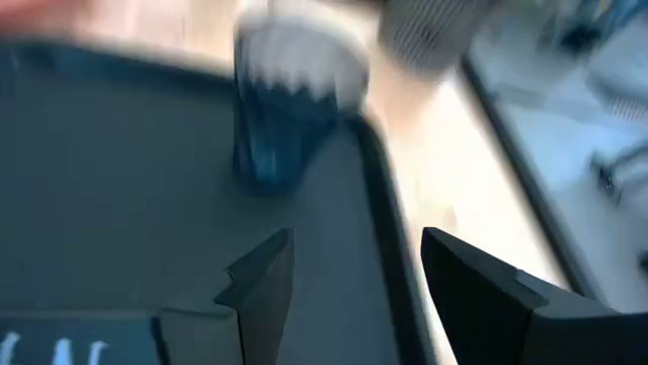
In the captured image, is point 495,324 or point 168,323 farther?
point 495,324

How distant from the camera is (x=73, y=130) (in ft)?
0.797

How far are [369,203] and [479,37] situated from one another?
0.288m

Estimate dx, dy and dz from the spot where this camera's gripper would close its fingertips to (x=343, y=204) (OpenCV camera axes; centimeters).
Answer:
(0.6, 0.0, 18.8)

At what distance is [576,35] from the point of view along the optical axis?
2.819 m

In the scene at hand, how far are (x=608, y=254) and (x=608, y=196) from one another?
502 mm

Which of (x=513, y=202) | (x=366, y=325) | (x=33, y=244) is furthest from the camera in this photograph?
(x=513, y=202)

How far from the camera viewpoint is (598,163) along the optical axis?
7.177 ft

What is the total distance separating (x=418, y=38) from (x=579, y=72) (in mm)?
3461

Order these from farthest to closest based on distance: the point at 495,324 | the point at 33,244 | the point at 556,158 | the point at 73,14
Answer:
the point at 556,158, the point at 73,14, the point at 33,244, the point at 495,324

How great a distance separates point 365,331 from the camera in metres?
0.243

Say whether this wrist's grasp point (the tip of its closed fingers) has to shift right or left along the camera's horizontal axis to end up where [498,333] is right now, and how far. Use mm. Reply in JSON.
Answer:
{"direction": "right", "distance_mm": 24}

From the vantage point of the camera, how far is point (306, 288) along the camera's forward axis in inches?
9.63

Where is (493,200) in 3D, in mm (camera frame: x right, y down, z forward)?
(193, 19, 373)

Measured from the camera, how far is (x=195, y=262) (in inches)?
8.90

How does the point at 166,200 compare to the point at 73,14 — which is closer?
the point at 166,200

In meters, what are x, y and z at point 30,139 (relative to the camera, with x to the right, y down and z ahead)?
(-0.209, -0.031, 0.229)

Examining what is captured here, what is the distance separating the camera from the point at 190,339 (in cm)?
4.2

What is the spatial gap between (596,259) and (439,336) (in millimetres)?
2001

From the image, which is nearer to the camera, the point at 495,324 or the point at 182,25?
the point at 495,324

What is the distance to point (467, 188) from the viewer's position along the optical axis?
369 mm

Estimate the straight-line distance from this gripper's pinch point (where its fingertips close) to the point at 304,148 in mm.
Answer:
129

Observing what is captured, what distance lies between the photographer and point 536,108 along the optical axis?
7.593 feet

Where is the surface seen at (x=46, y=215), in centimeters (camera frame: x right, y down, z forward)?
(-18.0, 2.0, 20.8)

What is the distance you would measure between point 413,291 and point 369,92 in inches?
9.45

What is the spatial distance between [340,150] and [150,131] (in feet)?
0.563

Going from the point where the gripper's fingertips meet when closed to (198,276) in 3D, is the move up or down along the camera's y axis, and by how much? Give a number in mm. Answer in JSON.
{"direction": "down", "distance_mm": 45}
